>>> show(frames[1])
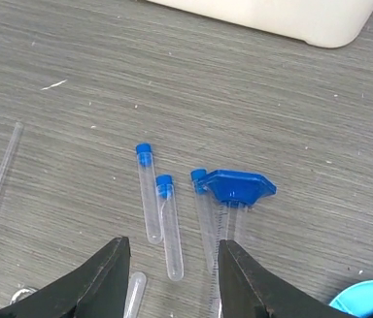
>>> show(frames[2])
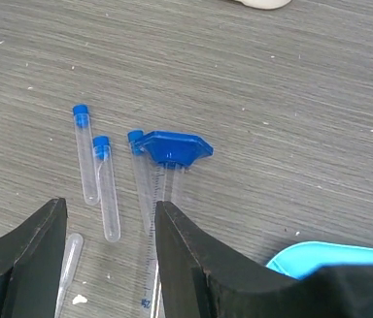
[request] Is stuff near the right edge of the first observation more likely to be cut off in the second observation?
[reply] no
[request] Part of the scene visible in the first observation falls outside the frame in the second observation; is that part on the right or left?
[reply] left
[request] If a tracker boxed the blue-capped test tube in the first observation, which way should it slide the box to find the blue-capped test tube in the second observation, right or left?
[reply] left
